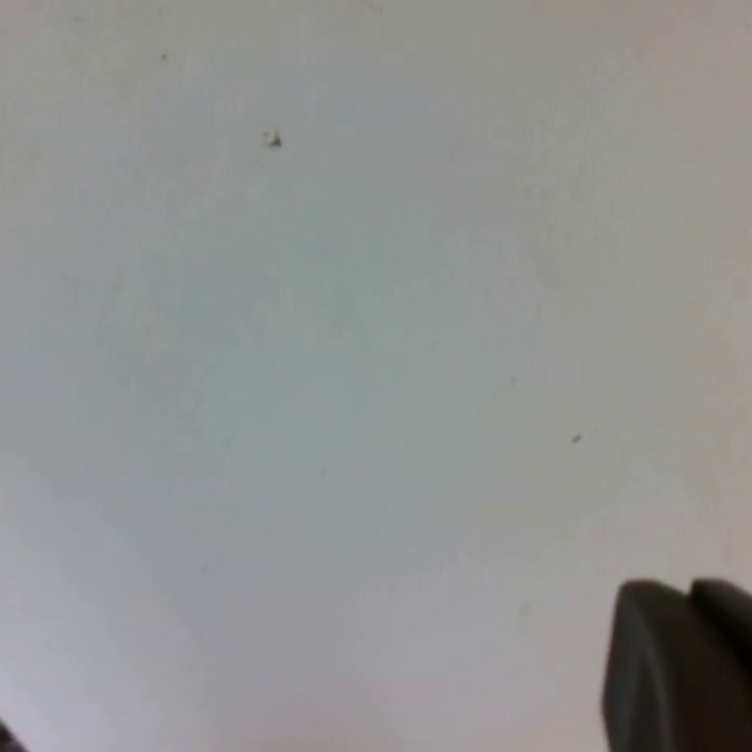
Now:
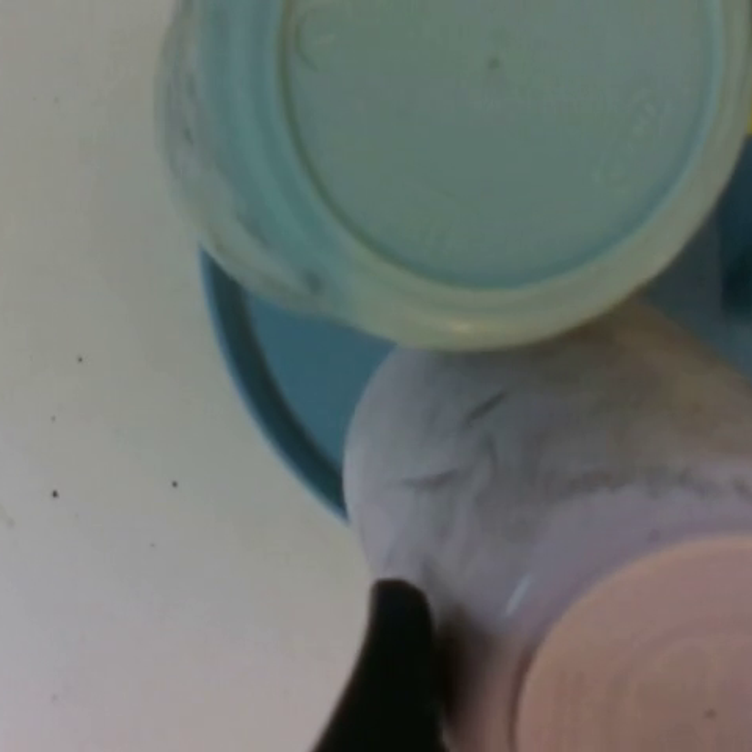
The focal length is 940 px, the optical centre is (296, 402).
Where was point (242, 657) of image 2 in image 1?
[586, 83]
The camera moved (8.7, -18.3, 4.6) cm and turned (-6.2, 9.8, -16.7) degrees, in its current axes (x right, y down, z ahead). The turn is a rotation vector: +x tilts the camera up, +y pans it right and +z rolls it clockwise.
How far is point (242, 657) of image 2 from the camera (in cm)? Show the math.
In image 1: (586, 83)
Lens distortion: small
Without the rotation = (586, 83) rotated by (6.2, -9.8, 16.7) degrees = (519, 59)
Disparity in y = 59 - 657 = -598 px
Pixels from centre = 59 - 402 = -343 px
Depth = (focal length * move down - pixels from centre * move ahead) / disparity = (940 * (-18.3) - (-343) * 4.6) / (-598) = (-17202 - (-1577.8)) / (-598) = -15624.2 / (-598) = 26.1 cm
